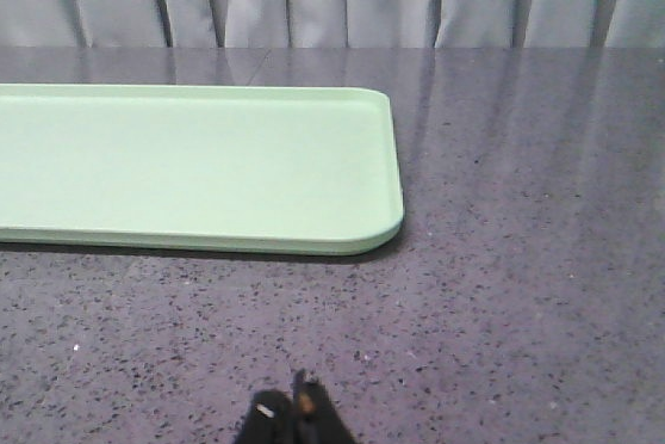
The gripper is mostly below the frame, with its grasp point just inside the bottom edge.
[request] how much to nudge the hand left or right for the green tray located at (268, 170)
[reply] 1.2 centimetres to the left
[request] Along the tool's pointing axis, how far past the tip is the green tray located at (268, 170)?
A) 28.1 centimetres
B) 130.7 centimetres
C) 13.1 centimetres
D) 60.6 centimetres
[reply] A)
